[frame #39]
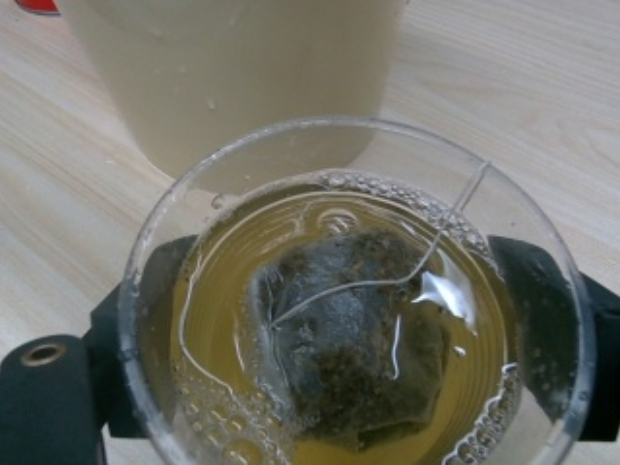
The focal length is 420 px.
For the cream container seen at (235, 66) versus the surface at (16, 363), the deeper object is the cream container seen at (235, 66).
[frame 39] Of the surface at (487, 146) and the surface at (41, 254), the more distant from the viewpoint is the surface at (487, 146).
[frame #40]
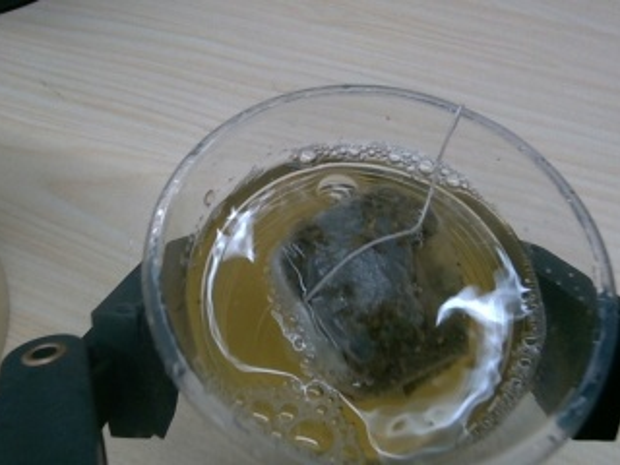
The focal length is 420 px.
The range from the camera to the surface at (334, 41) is 253 mm.
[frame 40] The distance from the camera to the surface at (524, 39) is 263 mm.
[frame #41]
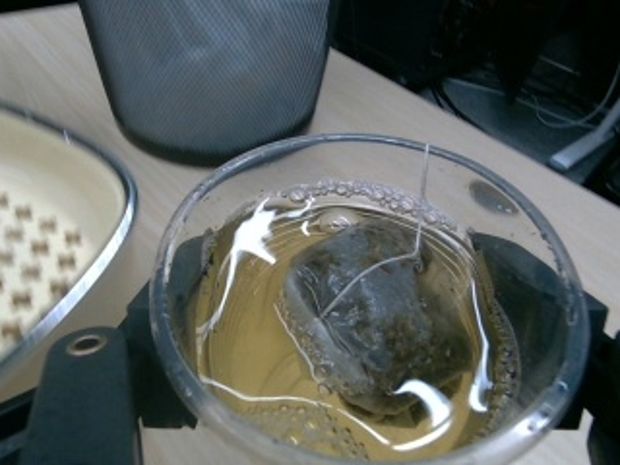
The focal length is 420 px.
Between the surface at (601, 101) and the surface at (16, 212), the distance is 2136 mm.
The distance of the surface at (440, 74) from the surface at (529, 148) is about 487 mm.
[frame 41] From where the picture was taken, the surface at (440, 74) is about 1784 mm away.
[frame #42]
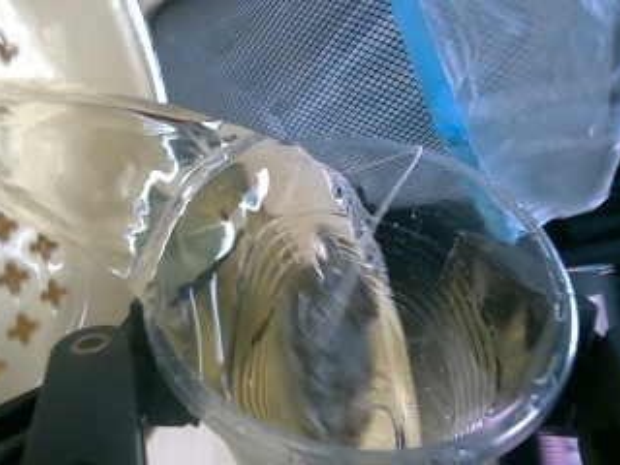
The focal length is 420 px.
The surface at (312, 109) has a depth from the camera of 249 mm.
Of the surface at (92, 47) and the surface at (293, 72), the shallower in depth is the surface at (92, 47).
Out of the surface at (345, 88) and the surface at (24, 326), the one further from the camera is the surface at (345, 88).
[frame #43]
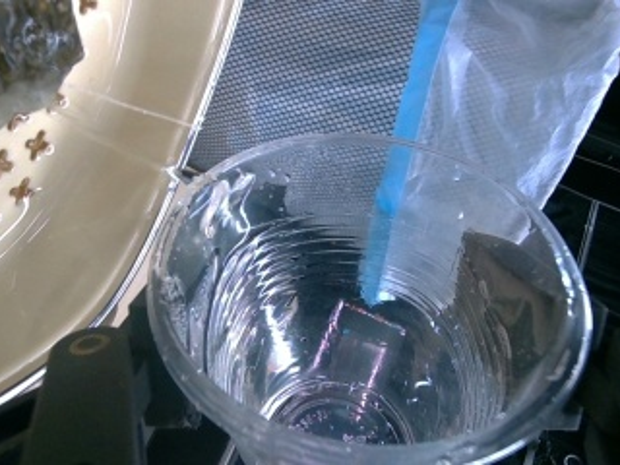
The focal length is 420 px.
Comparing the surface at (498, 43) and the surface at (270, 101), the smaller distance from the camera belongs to the surface at (498, 43).
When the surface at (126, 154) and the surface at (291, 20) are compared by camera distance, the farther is the surface at (291, 20).
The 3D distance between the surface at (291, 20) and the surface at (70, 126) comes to 178 mm.
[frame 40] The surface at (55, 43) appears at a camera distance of 242 mm.
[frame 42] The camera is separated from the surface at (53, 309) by 107 mm.
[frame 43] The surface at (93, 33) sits 104 mm from the camera.
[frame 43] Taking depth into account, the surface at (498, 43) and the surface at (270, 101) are 131 mm apart.
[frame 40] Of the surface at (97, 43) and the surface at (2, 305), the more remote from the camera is the surface at (97, 43).
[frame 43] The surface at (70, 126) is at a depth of 109 mm.
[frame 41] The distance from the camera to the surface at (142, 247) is 286 mm.
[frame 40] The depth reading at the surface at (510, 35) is 265 mm.
